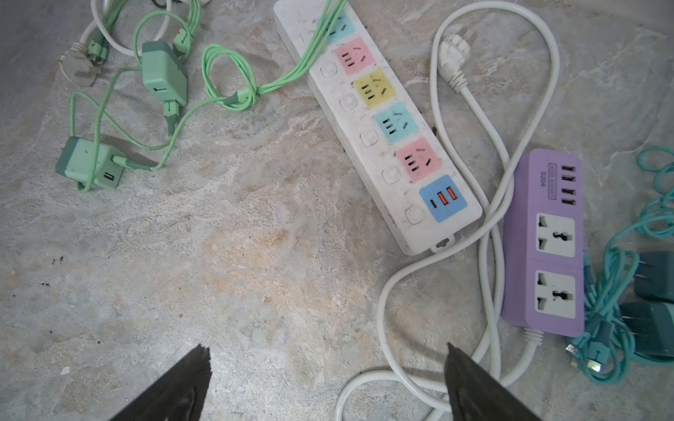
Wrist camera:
Input: Is the purple power strip seen at (543, 247) leftwards compared to the claw?
Output: no
Input: Tell me the along-axis distance from the gripper's tips to the white plug seen at (454, 54). (Unit: millimetres)
Output: 248
Input: The white plug seen at (454, 54) on the left side of the tool?
Output: no
Input: Is the white power strip seen at (375, 120) to the gripper's left or to its right?
Output: right
Input: From the tips of the fingers, how far forward along the approach axis is the purple power strip seen at (543, 247) in millimetres?
Output: 121
Input: Tool tip moves 400 mm along its heading. Still short of the white power strip seen at (375, 120) afterwards?
Output: no
